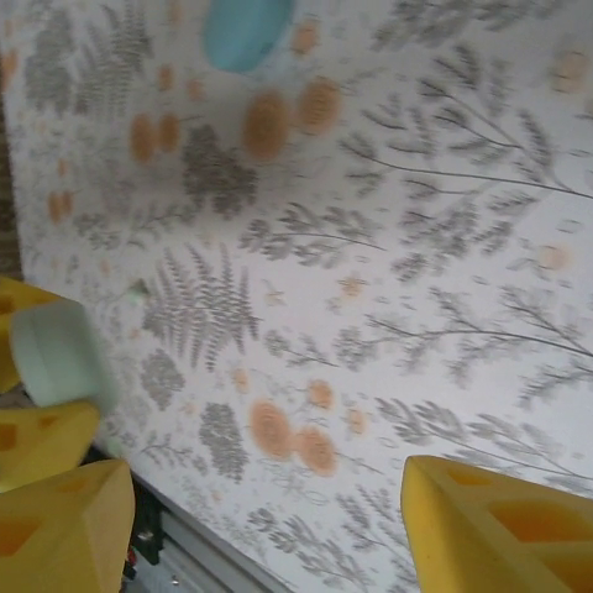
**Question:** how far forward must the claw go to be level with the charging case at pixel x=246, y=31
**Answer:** 22.1 centimeters

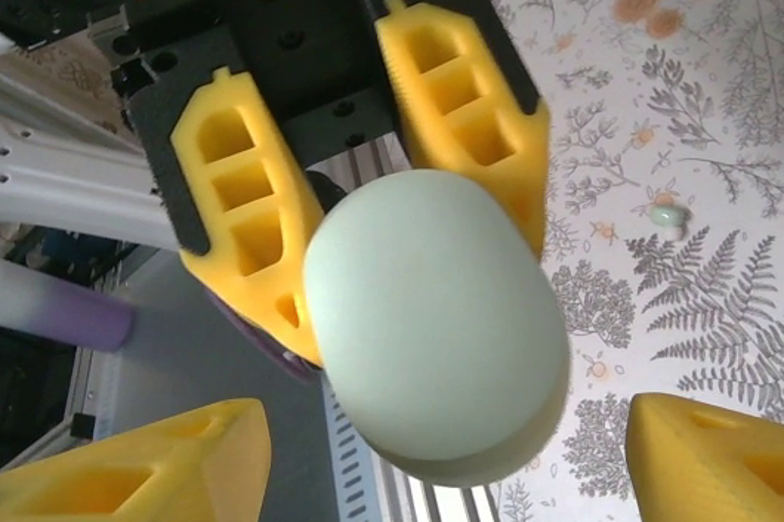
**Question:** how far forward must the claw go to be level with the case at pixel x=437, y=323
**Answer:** 0.7 centimeters

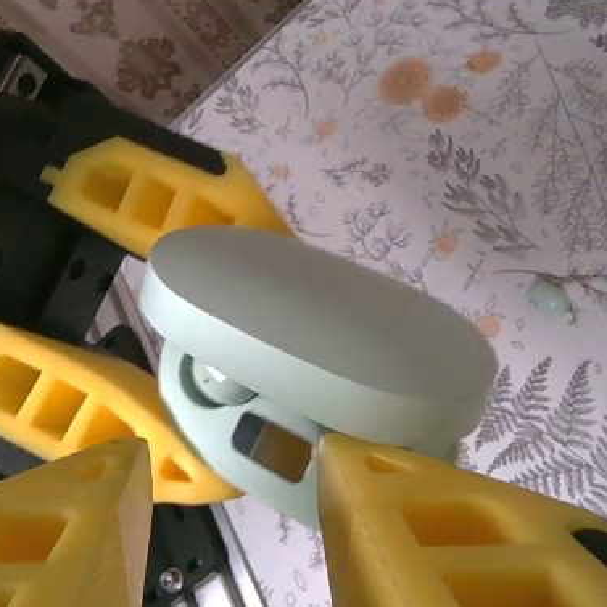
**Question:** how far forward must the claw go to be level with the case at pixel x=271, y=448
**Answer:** 1.5 centimeters

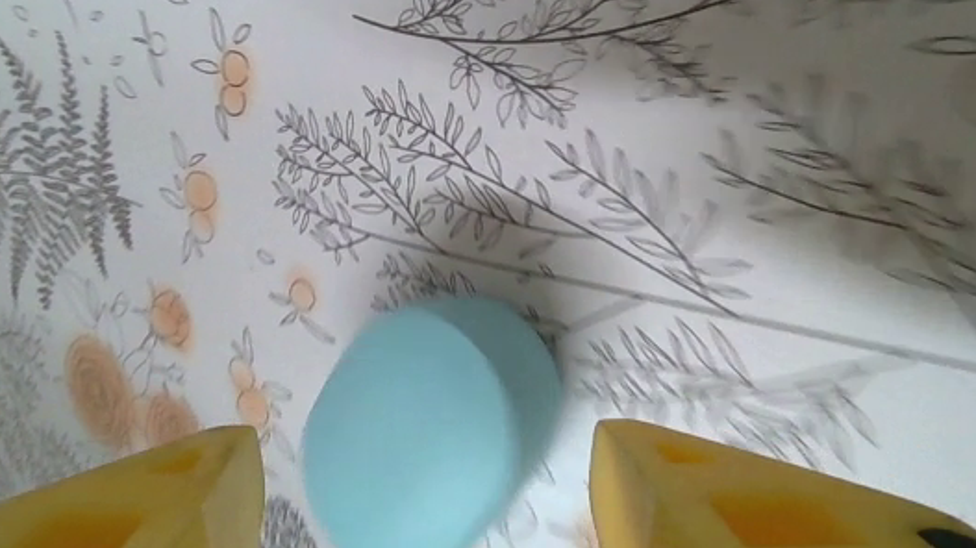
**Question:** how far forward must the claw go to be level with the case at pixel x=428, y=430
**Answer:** 2.7 centimeters

